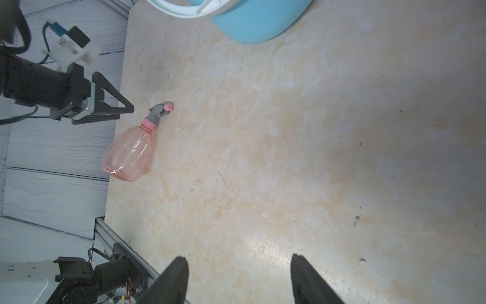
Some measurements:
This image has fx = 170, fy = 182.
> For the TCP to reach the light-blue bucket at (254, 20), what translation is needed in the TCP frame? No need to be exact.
right 14 mm; up 135 mm; forward 174 mm
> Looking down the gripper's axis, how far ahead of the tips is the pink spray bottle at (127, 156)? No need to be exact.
270 mm
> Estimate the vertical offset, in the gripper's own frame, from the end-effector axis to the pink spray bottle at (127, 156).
down 68 mm
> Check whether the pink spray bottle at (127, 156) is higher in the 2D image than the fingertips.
yes
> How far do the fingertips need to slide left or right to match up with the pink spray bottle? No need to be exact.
left 246 mm
